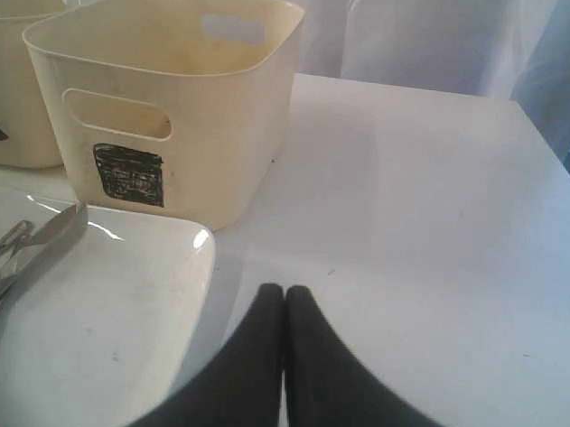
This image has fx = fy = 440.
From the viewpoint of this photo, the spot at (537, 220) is 17 inches away.
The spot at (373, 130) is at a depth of 23 inches.
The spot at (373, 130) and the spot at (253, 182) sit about 9 inches from each other.
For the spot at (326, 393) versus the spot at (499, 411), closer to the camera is the spot at (326, 393).
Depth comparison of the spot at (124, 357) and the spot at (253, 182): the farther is the spot at (253, 182).
